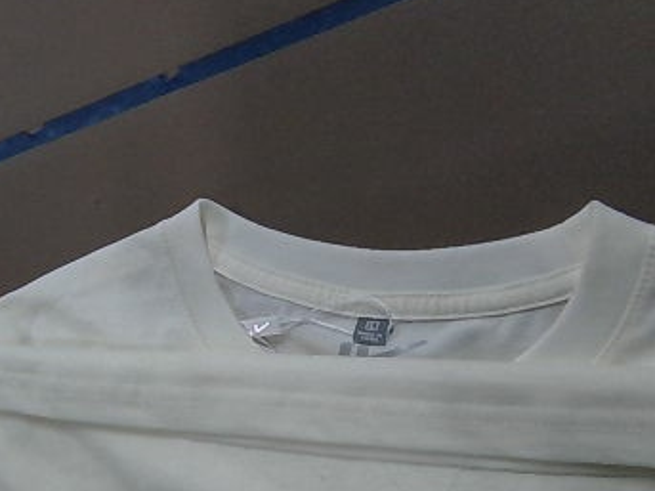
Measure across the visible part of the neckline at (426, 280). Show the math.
Real span ≈ 19.2 cm
Opposite edges: (178, 279), (644, 281)
Span in the image = √((644 - 178)² + (281 - 279)²) = 466 px
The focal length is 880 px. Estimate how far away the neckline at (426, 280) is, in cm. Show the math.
Depth = focal length · real span / span in the image = 880 · 19.2 / 466 = 36.3 cm
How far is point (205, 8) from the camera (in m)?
0.40
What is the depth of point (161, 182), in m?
0.40
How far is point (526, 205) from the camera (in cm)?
34.1
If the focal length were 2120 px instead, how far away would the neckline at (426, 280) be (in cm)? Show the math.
Depth = focal length · real span / span in the image = 2120 · 19.2 / 466 = 87.3 cm
